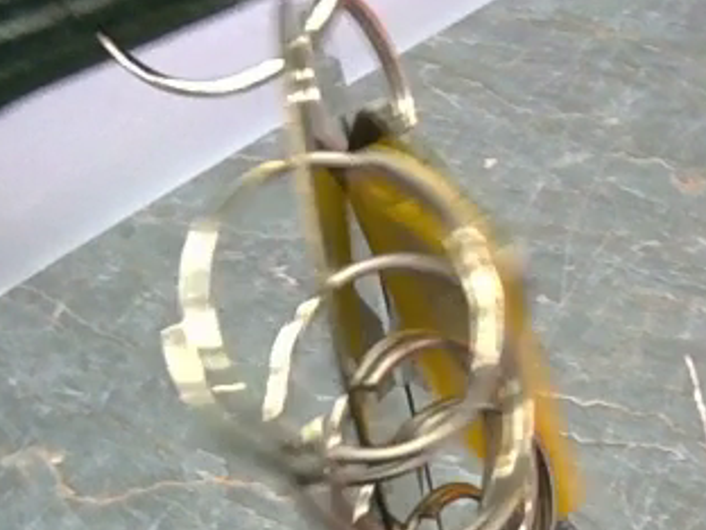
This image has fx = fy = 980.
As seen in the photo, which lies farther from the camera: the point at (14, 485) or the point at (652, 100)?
the point at (652, 100)
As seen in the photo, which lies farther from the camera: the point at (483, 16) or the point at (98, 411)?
the point at (483, 16)
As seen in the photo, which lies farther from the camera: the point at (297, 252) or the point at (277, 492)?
the point at (297, 252)
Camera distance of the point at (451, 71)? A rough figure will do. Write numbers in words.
seventy-one centimetres
